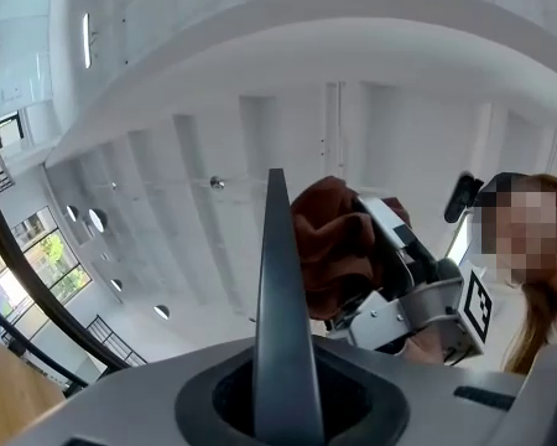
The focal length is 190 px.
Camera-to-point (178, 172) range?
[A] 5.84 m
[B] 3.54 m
[B] 3.54 m
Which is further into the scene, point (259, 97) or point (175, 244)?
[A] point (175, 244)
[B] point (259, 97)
[A] point (175, 244)
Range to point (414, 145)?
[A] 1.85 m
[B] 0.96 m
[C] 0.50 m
[A] 1.85 m
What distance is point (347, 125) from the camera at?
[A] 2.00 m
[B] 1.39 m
[A] 2.00 m
